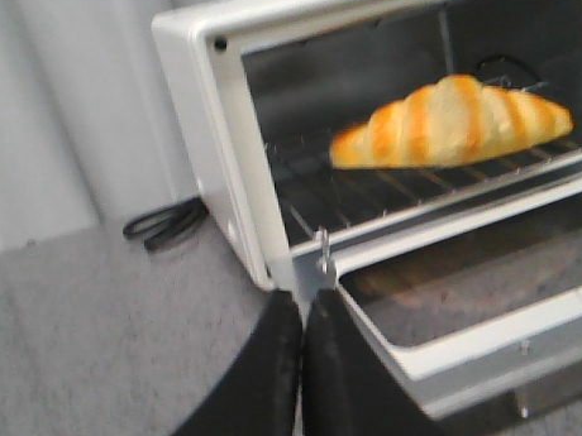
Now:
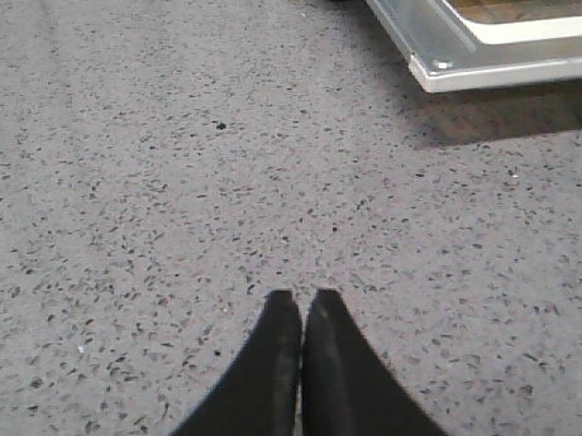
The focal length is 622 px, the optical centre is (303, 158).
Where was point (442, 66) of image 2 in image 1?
hidden
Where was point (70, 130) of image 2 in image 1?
out of view
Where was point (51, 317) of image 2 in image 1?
out of view
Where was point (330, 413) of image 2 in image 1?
on the gripper
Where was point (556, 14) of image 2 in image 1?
[472, 288]
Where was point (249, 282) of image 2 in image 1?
out of view
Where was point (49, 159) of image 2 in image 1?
out of view
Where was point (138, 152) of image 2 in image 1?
out of view
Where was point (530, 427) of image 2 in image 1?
out of view
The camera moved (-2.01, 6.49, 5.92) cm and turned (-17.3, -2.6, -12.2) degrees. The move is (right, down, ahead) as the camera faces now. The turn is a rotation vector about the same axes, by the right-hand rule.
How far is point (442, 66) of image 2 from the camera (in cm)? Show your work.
Same point in image 1: hidden, so can't triangulate
Depth ≈ 22.7 cm
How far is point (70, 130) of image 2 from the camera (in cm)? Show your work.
Same point in image 1: out of view, so can't triangulate
Depth ≈ 26.3 cm
